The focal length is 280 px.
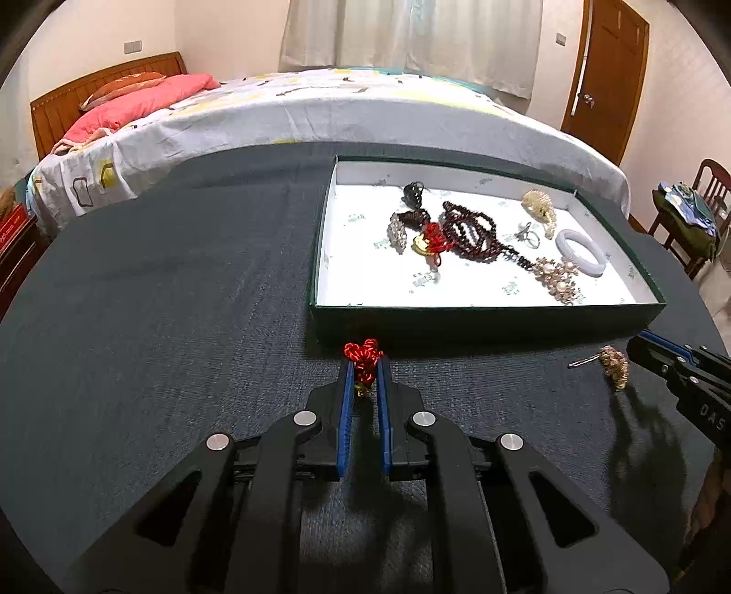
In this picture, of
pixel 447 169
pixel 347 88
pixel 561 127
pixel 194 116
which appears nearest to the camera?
pixel 447 169

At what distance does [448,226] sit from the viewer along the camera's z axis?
0.777 feet

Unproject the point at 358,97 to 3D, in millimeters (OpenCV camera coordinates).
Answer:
(-14, -374, 438)

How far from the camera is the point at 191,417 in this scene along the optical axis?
12.3 centimetres

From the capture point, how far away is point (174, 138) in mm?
451

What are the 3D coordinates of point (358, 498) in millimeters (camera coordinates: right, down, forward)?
(-4, 94, 106)

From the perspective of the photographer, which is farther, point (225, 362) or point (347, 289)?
point (347, 289)

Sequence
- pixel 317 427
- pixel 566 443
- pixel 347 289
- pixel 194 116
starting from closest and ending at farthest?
pixel 317 427 < pixel 566 443 < pixel 347 289 < pixel 194 116

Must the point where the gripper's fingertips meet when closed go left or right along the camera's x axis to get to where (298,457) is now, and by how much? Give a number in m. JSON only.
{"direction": "left", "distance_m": 0.018}

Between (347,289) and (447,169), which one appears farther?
(447,169)

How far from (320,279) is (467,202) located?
0.694ft

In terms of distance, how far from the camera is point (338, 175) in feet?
0.950

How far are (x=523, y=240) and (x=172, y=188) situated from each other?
461mm

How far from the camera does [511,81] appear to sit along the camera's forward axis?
128.7 cm

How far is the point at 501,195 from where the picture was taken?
0.307 m

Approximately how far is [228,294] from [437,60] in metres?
1.895

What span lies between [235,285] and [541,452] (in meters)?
0.228

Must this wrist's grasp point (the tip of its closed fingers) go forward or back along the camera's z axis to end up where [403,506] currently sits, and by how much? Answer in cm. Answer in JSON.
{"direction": "back", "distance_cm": 2.7}

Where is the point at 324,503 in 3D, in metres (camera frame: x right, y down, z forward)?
(-0.019, 0.096, 0.103)

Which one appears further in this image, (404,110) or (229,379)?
(404,110)

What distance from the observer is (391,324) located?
146 mm

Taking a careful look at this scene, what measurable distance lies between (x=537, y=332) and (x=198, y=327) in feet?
0.746

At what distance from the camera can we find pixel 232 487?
5.4 centimetres

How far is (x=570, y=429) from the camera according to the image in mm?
125

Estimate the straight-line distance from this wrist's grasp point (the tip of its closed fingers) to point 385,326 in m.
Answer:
0.027

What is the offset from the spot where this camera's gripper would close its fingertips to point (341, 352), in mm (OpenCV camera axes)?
(-14, -2, 30)

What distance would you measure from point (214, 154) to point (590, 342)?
61.6 cm
